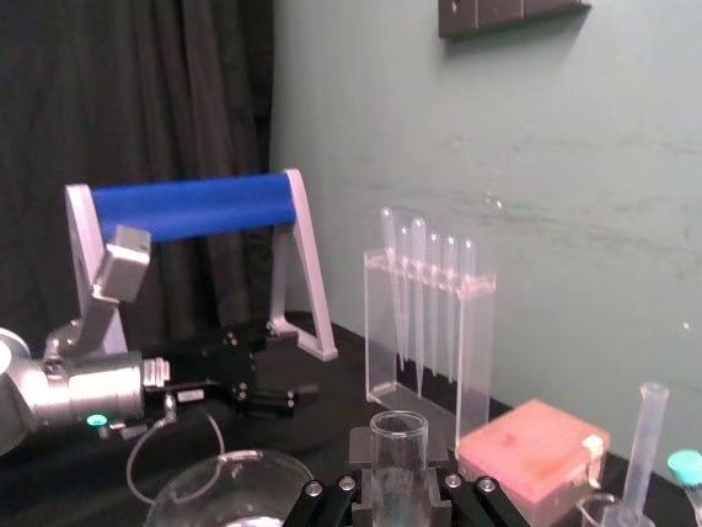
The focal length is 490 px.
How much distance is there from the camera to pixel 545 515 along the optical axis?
1.251 feet

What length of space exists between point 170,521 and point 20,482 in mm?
300

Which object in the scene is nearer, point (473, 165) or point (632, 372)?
point (632, 372)

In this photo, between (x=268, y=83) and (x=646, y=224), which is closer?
(x=646, y=224)

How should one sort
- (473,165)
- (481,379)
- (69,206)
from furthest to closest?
1. (473,165)
2. (69,206)
3. (481,379)

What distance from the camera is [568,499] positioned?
39.9cm

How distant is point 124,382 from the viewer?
15.81 inches

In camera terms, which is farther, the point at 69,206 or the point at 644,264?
the point at 644,264

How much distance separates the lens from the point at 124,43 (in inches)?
41.71

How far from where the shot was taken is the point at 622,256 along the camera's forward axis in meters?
0.691

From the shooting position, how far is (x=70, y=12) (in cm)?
105.7

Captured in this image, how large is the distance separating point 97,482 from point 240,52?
787mm

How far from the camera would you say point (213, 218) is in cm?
62.8

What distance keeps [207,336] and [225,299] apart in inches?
7.48

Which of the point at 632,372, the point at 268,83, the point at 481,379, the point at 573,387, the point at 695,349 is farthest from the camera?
the point at 268,83

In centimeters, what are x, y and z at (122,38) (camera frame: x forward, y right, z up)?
(105.9, -49.2, 48.4)

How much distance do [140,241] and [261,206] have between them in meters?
0.327

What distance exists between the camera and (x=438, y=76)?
36.11 inches

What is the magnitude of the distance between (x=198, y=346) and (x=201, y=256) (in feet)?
1.204

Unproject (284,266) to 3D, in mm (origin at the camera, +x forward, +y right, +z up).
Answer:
(785, -106, -5)

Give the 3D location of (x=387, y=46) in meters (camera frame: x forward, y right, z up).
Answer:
(1.012, 0.077, 0.453)

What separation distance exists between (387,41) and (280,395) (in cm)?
83.2

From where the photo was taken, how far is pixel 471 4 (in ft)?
2.565
